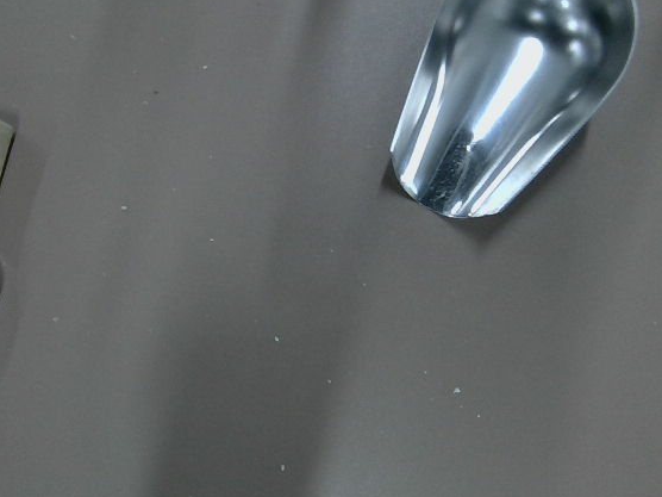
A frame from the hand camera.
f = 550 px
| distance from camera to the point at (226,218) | 32.1 cm |
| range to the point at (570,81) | 29.6 cm |
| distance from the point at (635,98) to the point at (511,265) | 12.0 cm |
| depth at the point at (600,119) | 31.5 cm |
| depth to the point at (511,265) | 31.1 cm |
